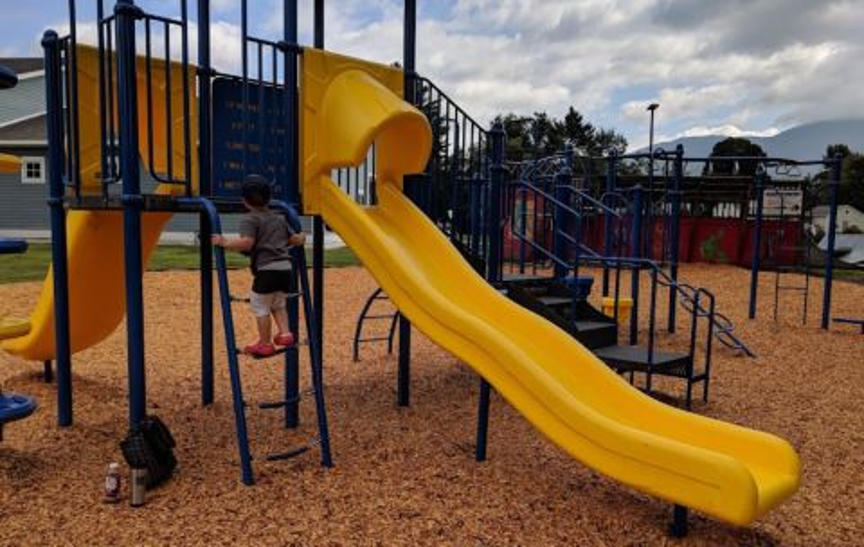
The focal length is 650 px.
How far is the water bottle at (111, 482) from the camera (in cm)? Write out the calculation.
Opposite edges: (113, 462), (113, 503)
Actual span ~ 22.1 cm
Apparent span = 503 - 462 = 41 px
Distance from the camera = focal length * actual span / apparent span = 650 * 22.1 / 41 = 350.4 cm
